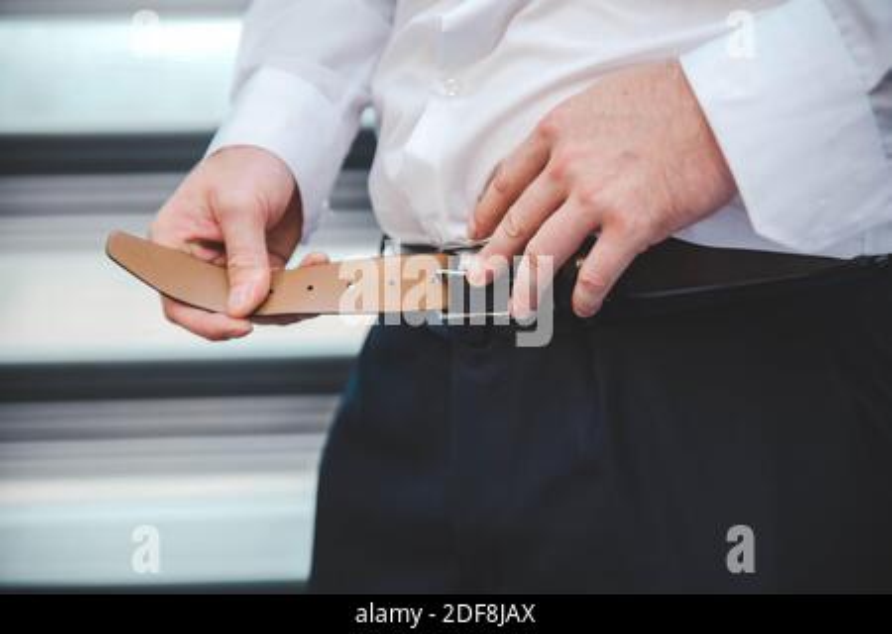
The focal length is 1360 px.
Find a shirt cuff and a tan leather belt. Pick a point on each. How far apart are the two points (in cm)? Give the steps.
Shirt cuff: at (288, 133), depth ≈ 88.8 cm
Tan leather belt: at (441, 280), depth ≈ 75.2 cm
Difference in the image plane ≈ 14.2 cm
Depth difference = 88.8 − 75.2 = 13.6 cm
Straight-line distance = √(difference in the image plane² + depth difference²) = √(14.2² + 13.6²) = 19.7 cm
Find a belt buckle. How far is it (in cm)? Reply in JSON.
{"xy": [466, 292], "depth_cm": 75.6}
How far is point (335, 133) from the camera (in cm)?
93.0
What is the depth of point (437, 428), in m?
0.833
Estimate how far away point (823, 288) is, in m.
0.743
